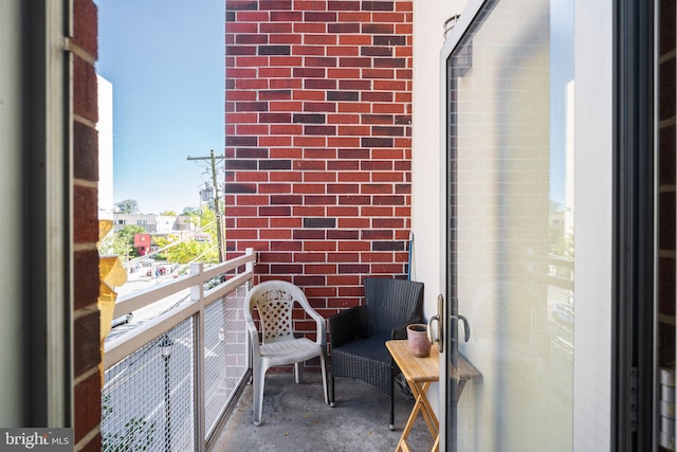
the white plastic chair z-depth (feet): 8.5
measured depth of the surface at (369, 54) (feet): 9.0
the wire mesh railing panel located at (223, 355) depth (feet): 7.5
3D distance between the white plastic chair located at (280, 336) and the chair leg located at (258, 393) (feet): 1.5
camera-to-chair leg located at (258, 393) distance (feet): 7.2
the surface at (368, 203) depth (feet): 9.1
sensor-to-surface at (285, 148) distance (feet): 9.0
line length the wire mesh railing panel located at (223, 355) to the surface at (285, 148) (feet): 4.4
